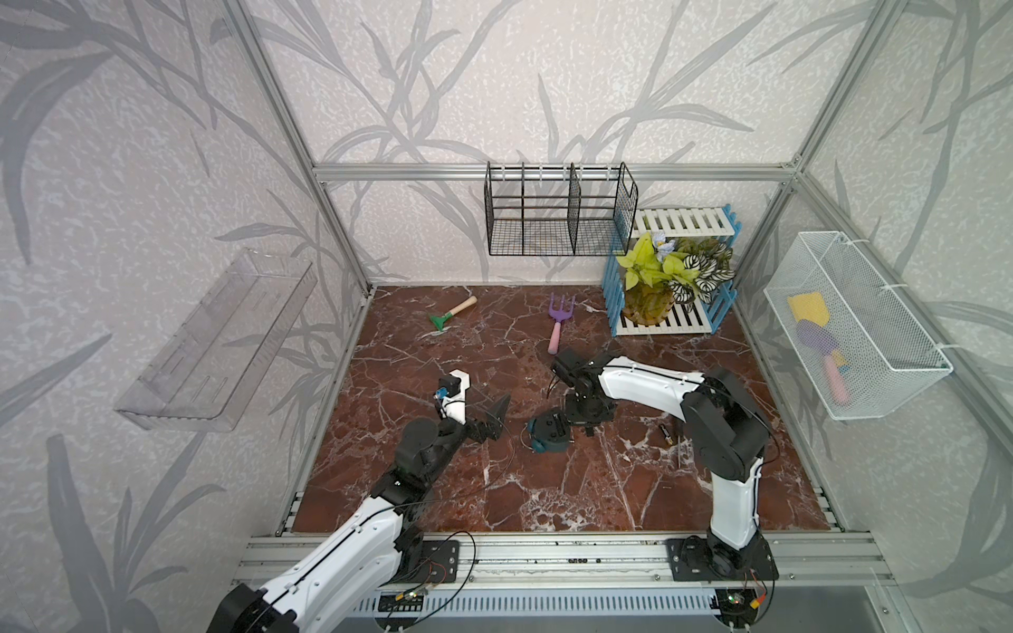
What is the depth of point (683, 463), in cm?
87.5
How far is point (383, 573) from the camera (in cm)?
60.5
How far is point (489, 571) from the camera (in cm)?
74.1
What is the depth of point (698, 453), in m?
0.541
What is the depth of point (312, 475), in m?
0.862
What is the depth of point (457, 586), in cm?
73.0
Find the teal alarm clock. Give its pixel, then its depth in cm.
(549, 433), 86.9 cm
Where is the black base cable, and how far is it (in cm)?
(464, 532), 72.1 cm
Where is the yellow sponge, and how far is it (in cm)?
(817, 313), 88.3 cm
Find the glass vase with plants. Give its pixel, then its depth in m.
(659, 270), 0.939 m
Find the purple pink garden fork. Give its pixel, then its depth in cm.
(558, 315), 115.5 cm
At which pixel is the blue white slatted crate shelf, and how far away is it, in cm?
(706, 317), 112.4 cm
